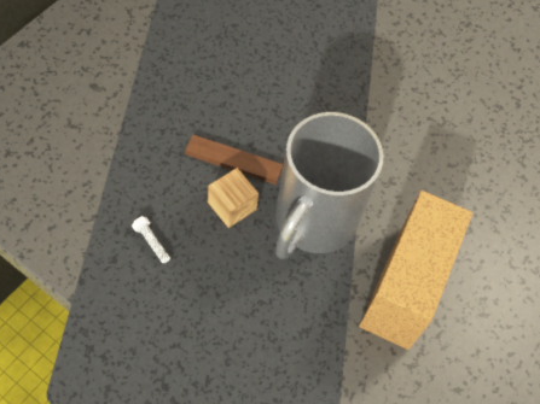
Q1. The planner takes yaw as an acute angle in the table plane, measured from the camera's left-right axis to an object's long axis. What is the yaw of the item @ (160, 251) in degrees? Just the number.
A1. 54

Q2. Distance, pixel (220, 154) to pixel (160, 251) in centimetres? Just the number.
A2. 11

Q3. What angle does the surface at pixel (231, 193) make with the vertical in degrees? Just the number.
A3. 90

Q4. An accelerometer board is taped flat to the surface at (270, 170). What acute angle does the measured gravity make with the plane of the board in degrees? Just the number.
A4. 89

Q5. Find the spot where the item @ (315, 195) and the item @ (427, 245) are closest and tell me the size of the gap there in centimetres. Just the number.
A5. 3

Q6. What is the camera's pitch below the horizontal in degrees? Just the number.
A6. 62

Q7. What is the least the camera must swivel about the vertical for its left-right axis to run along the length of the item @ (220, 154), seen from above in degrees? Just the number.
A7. 19

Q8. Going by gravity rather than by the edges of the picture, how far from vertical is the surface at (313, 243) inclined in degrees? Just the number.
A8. 0

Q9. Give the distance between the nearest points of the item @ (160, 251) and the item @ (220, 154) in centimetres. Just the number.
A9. 8

